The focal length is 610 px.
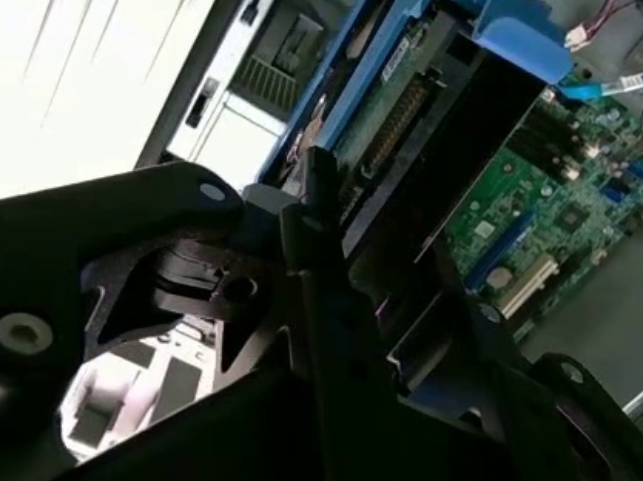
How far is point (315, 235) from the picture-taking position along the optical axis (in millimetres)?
111

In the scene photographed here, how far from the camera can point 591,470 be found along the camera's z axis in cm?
10.6

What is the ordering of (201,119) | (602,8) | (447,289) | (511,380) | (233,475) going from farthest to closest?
(602,8) → (201,119) → (447,289) → (511,380) → (233,475)

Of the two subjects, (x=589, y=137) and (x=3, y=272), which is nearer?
(x=3, y=272)

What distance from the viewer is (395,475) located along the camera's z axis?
0.072 metres

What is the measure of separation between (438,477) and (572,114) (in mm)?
423

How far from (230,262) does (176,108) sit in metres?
0.201

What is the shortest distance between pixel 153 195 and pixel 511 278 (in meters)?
0.452

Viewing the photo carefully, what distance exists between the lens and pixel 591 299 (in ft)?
1.642

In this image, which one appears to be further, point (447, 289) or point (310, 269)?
point (447, 289)

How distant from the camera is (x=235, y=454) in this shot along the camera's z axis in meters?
0.071

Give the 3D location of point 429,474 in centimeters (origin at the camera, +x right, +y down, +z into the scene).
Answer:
(1.4, 3.0, 7.6)

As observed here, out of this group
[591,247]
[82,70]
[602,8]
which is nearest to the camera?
[602,8]

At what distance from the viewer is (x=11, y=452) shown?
0.219 ft

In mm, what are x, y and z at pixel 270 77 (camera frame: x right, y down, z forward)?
(-25, -80, 301)

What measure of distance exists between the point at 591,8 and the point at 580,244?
7.23 inches

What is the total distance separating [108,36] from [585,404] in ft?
1.391

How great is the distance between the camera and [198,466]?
6.8 centimetres

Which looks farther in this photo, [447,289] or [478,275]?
[478,275]

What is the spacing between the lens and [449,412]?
0.111m

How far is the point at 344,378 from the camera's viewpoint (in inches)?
3.19

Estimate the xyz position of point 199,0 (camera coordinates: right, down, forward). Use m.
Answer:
(-0.052, -0.103, 0.264)

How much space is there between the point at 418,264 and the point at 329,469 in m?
0.079
